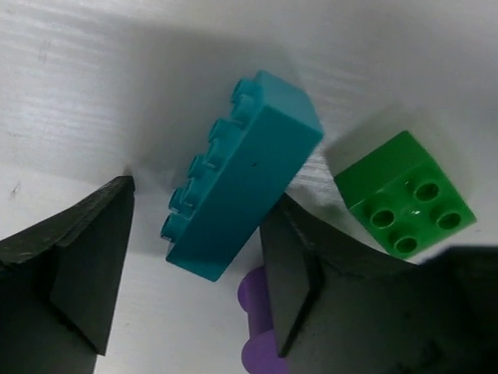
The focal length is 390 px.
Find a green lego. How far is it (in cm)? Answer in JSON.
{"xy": [404, 193], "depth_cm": 12.8}
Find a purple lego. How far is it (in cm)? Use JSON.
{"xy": [254, 326], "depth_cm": 15.2}
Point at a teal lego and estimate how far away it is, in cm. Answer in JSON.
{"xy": [245, 176], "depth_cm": 11.5}
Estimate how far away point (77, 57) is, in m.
0.13
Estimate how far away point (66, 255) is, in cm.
8.4
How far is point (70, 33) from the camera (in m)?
0.12
